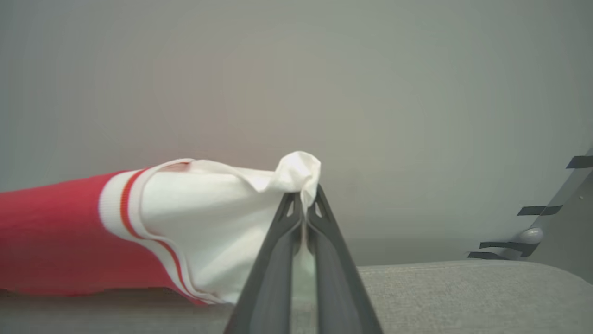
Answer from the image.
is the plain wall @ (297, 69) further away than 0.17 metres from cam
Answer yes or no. yes
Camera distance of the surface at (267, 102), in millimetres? 258 millimetres
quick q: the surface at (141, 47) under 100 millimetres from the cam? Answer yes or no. no
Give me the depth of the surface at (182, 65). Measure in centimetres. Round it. 24 centimetres
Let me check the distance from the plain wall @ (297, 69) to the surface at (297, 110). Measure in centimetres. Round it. 4 centimetres
